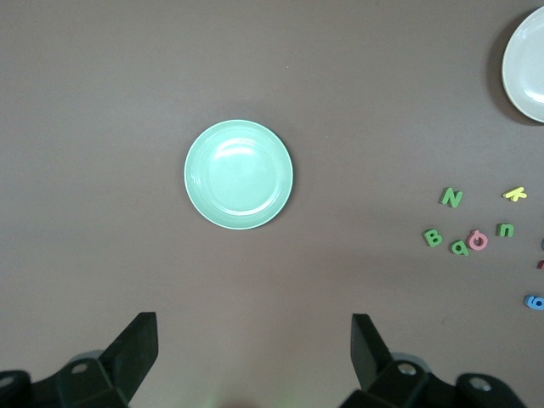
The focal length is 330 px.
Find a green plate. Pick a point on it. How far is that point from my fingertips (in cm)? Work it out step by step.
Where the fingertips would meet: pixel (254, 332), depth ≈ 16.4 cm
Green plate: pixel (239, 167), depth ≈ 62.0 cm
Ahead = object depth - fingertip depth = 62.0 - 16.4 = 45.6 cm
Right of the fingertips ≈ -5.6 cm
Down from the fingertips ≈ -13.7 cm
Straight-line distance = √(ahead² + right² + down²) = √(45.6² + (-5.6)² + (-13.7)²) = 47.9 cm
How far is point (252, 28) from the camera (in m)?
0.588
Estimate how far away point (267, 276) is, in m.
0.649
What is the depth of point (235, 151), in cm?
61.6
